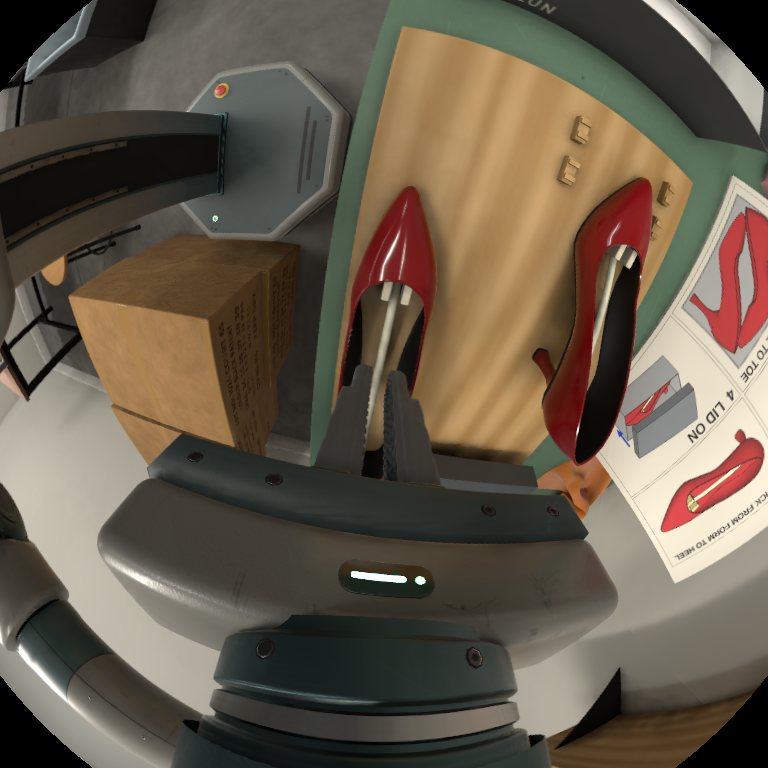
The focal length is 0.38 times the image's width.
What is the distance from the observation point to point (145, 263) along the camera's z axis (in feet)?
2.19

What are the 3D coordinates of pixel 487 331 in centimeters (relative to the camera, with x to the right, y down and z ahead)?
(10.0, -5.1, 26.6)

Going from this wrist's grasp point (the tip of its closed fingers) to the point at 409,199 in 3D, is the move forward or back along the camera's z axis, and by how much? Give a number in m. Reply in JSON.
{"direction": "back", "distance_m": 0.034}

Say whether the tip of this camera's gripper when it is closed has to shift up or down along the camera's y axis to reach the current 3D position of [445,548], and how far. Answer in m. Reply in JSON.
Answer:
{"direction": "down", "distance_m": 0.038}

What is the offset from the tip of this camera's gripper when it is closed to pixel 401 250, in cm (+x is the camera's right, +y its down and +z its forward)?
(1.6, -9.3, -1.9)

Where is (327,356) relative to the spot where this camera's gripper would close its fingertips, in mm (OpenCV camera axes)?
(-57, -29, 103)

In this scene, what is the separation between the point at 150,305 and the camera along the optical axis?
522 mm

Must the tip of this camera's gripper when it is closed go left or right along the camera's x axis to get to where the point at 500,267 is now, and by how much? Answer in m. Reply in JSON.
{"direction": "right", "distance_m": 0.104}

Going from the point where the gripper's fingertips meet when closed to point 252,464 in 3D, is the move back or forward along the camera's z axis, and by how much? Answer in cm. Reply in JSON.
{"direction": "back", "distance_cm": 13.7}

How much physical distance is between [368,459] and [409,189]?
0.790ft

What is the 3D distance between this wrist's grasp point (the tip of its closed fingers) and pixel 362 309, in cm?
7.6

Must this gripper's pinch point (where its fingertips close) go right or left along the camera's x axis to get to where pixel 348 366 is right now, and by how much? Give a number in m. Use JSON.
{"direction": "left", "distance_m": 0.026}

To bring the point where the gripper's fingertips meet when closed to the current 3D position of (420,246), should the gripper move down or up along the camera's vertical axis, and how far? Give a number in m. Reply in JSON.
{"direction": "up", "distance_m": 0.097}

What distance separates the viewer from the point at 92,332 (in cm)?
56.0

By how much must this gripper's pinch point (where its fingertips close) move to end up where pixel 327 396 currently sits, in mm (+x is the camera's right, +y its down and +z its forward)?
(-65, 16, 144)

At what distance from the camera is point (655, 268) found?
0.19 meters

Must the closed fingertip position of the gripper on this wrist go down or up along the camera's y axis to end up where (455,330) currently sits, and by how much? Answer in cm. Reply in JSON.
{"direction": "up", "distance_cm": 5.1}

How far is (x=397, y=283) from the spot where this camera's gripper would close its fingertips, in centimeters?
8.2

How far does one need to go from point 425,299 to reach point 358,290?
0.05 metres
